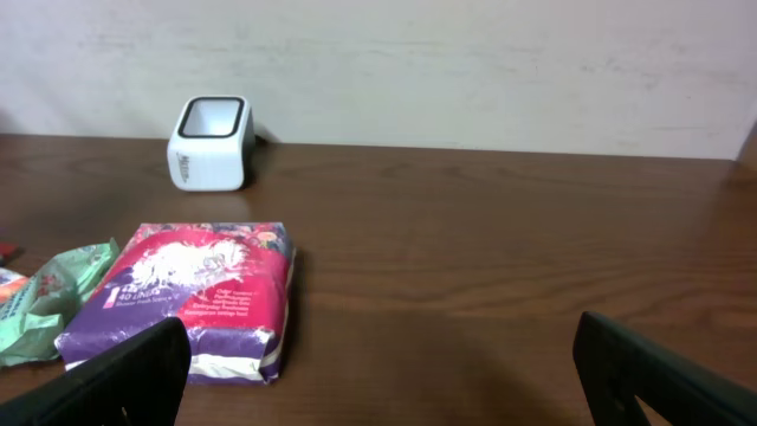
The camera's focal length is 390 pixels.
Were the white barcode scanner at pixel 211,142 and the teal packet at pixel 40,308 swapped, would the camera then see the white barcode scanner at pixel 211,142 to the right or left of the teal packet at pixel 40,308? left
With y measured upward from the image's bottom edge, is the y of the teal packet at pixel 40,308 less than the y of the white barcode scanner at pixel 211,142? yes
If a flashlight at the teal packet at pixel 40,308 were aimed straight at the white barcode scanner at pixel 211,142, which way across the photo would its beam point, right or left? right
